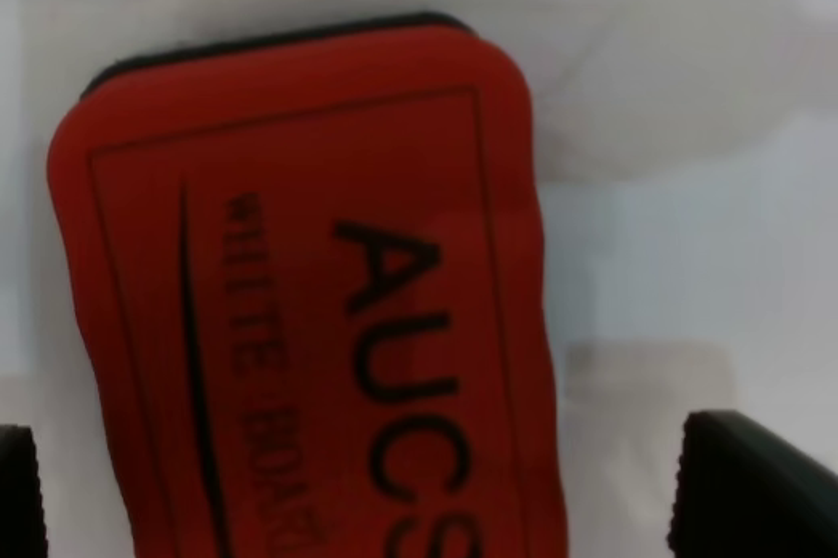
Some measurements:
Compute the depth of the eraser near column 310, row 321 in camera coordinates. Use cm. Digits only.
10.9
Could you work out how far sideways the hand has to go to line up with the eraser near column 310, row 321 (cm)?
left 0.6
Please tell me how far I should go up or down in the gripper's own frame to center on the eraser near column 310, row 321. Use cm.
up 2.2
